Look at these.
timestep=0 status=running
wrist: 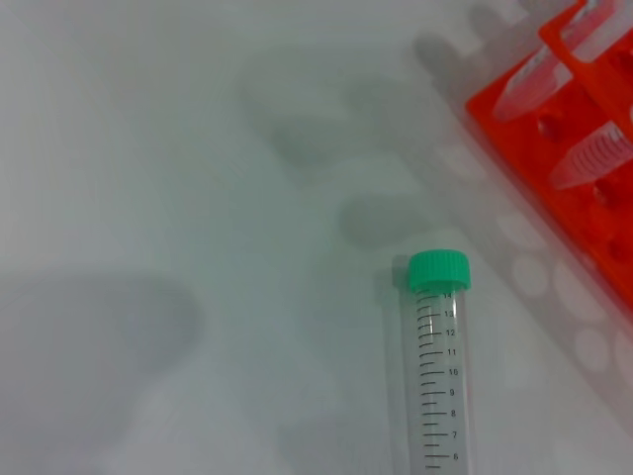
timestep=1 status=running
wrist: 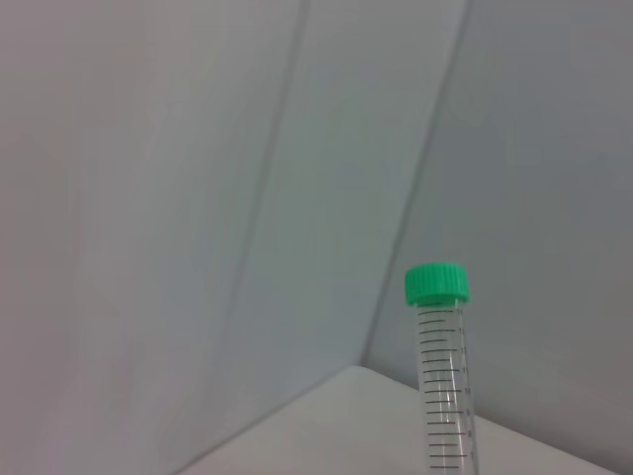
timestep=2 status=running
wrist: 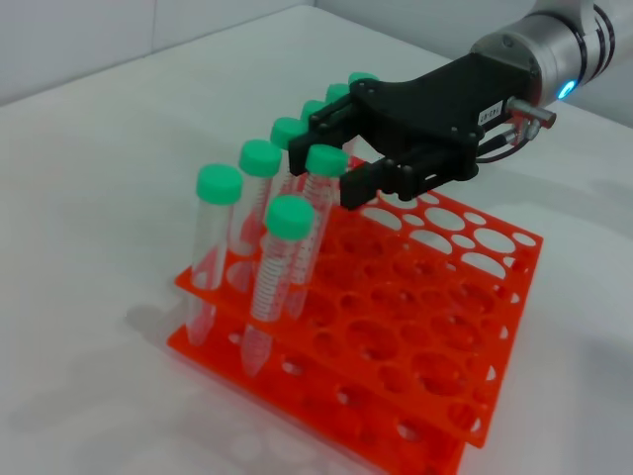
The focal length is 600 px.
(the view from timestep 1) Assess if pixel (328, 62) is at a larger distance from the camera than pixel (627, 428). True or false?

False

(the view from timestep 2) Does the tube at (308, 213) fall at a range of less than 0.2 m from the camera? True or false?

False

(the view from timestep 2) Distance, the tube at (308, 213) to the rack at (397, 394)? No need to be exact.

0.09 m

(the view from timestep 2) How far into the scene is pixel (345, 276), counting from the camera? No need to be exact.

0.34 m

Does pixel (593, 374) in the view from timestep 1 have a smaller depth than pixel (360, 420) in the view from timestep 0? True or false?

False

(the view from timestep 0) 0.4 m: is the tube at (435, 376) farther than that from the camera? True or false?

False

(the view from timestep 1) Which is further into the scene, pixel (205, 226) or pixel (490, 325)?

Pixel (490, 325)

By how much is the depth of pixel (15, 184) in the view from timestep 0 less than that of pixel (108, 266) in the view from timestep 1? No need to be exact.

0.20 m

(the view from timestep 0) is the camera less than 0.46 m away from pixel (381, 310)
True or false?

True

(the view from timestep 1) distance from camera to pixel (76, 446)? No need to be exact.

0.40 m

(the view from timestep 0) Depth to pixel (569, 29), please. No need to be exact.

0.19 m

